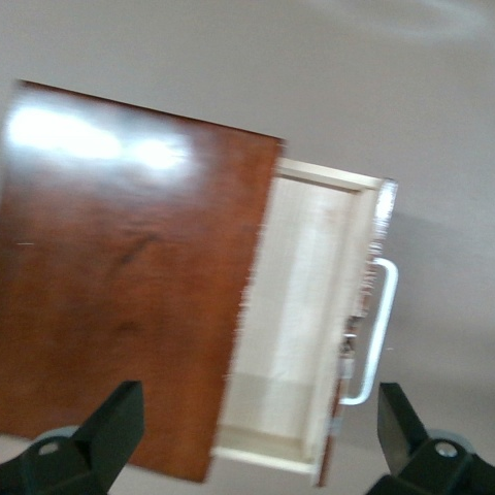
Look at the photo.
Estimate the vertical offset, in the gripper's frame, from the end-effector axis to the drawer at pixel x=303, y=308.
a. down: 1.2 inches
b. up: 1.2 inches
a
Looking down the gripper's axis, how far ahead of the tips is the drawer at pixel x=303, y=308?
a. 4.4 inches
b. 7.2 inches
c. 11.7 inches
c
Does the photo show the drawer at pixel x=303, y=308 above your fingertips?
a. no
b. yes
b
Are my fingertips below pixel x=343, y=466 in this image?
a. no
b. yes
a
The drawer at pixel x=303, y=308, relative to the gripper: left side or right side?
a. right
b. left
a
